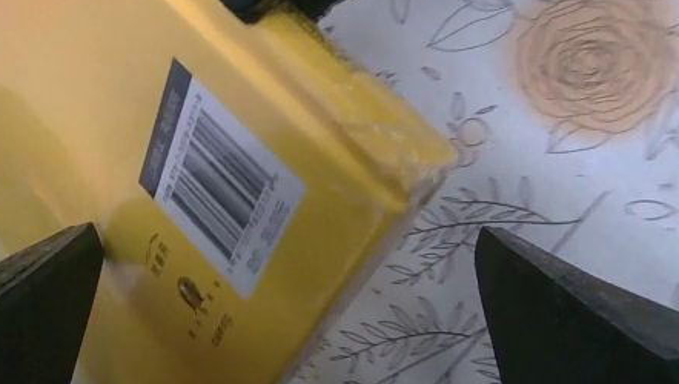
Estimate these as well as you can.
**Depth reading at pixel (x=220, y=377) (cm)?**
~12.5 centimeters

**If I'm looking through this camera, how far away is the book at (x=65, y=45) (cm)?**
~12.2 centimeters

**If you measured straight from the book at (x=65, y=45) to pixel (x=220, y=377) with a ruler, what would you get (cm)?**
~7.0 centimeters

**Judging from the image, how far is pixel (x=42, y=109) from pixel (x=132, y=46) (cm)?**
~4.1 centimeters

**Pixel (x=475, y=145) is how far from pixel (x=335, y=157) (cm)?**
~10.8 centimeters

